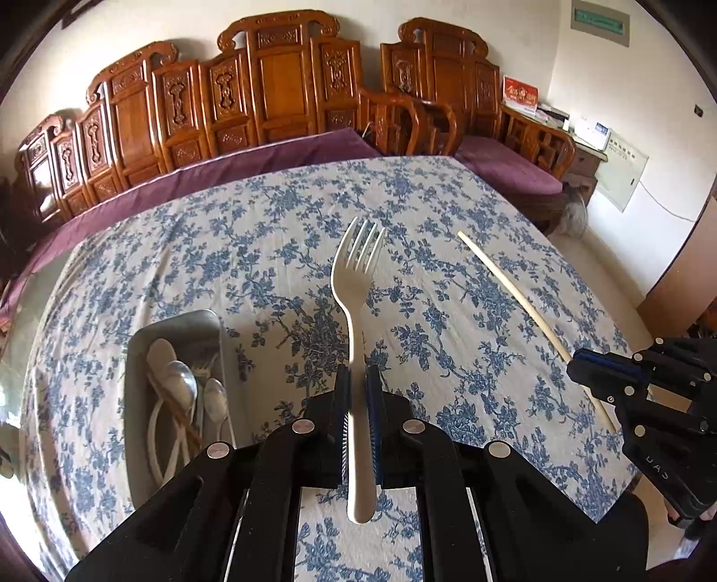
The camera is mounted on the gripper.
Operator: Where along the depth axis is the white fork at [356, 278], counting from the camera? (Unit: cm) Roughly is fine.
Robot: 16 cm.
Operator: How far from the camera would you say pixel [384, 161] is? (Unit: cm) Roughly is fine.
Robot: Maybe 60 cm.
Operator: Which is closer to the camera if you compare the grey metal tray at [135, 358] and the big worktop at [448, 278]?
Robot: The closer one is the grey metal tray.
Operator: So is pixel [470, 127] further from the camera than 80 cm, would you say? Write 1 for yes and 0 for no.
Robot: 1
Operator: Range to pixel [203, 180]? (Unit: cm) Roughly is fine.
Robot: The camera is 79 cm from pixel [203, 180].
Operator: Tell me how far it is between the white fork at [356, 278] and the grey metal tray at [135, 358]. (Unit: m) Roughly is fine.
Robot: ~0.26 m
